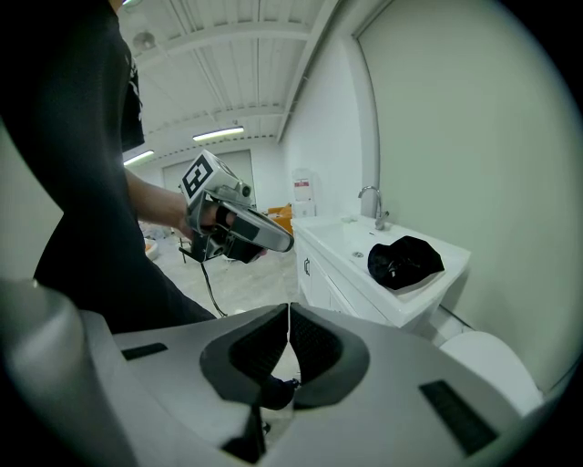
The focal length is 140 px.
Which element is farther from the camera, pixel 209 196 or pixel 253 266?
pixel 253 266

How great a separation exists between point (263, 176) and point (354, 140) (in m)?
3.674

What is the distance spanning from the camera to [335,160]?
3.969ft

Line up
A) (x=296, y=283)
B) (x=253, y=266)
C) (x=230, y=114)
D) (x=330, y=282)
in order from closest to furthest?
(x=330, y=282) < (x=296, y=283) < (x=253, y=266) < (x=230, y=114)

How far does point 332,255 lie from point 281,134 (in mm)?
3981

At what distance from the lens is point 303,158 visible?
6.850 feet

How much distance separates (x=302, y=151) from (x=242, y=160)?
8.897ft

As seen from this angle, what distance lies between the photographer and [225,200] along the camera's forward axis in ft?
0.566

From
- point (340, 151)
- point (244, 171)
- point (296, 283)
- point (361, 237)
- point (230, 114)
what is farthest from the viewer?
point (244, 171)

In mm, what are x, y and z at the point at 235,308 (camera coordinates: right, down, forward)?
(-532, 710, 1169)

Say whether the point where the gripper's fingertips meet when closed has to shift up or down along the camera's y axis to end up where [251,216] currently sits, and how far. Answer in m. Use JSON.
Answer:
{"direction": "up", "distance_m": 0.075}

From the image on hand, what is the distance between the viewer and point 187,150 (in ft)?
11.265

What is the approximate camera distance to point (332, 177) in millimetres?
1325

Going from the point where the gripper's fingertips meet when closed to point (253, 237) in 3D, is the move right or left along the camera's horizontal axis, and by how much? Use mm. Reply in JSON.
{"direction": "left", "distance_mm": 39}

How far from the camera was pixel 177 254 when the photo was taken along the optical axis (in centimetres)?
233.7

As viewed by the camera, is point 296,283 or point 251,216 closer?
point 251,216

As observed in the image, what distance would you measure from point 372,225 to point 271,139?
434.2cm

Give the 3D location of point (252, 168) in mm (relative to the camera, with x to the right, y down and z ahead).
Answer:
(-1213, -2077, 4015)

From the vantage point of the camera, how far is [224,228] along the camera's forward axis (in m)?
0.176

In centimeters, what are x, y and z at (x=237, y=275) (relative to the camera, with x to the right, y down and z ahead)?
(-70.5, 54.5, 169.2)

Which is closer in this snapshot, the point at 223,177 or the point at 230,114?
the point at 223,177

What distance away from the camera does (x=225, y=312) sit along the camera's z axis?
111.9 cm

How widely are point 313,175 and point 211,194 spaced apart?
1.845 m

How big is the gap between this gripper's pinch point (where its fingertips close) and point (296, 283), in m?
1.487

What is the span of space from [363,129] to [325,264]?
3.261 feet

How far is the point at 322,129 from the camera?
1.317m

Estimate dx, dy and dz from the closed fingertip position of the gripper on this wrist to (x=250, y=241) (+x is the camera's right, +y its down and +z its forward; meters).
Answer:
(-0.045, -0.044, 0.061)
